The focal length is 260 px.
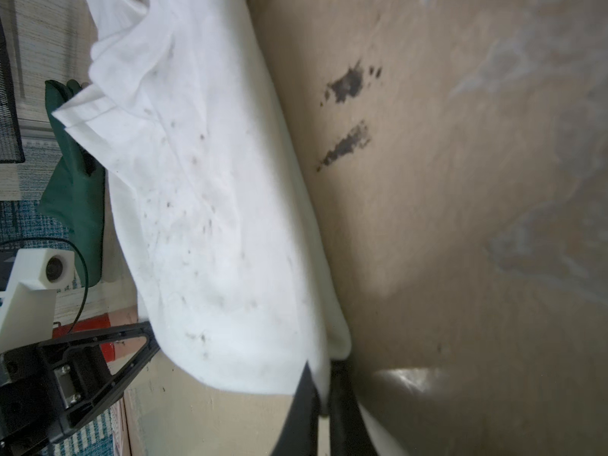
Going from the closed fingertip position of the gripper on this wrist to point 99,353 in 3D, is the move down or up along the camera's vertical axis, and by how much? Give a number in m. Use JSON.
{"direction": "down", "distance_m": 0.050}

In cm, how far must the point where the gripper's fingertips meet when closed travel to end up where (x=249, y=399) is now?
7.6

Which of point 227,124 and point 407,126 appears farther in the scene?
point 227,124

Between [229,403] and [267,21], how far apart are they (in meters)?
0.195

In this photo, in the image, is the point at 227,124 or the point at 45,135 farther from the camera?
the point at 45,135

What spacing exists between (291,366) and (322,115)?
89 mm

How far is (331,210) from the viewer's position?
3.52 inches

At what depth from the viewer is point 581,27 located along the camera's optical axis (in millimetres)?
43

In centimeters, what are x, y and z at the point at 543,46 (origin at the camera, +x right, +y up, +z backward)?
(4.8, 3.4, -4.7)

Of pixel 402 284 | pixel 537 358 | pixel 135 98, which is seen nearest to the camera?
pixel 537 358

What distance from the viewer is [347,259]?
88 millimetres

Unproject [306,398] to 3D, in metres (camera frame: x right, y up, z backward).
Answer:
(0.001, -0.044, -0.072)

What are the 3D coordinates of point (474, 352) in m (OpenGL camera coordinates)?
(0.044, -0.030, -0.062)

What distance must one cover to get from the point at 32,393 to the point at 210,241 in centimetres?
19.7

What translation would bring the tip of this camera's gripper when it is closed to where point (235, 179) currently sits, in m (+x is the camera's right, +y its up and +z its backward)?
(-0.032, 0.066, -0.003)

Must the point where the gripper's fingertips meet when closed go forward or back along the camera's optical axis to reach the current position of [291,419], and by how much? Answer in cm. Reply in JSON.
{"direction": "back", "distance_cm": 2.9}

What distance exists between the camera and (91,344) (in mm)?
217

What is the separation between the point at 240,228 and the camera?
10.1cm

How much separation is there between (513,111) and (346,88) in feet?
0.150

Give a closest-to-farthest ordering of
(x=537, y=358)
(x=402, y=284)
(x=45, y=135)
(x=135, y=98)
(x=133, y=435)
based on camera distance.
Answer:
(x=537, y=358), (x=402, y=284), (x=135, y=98), (x=133, y=435), (x=45, y=135)

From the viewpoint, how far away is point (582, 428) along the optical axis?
49mm

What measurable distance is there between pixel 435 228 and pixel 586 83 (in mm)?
38

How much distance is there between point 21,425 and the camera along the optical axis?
187 mm

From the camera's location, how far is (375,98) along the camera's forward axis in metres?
0.073

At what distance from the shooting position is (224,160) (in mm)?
99

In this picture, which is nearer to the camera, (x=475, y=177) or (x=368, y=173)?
(x=475, y=177)

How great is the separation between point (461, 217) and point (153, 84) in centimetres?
14.7
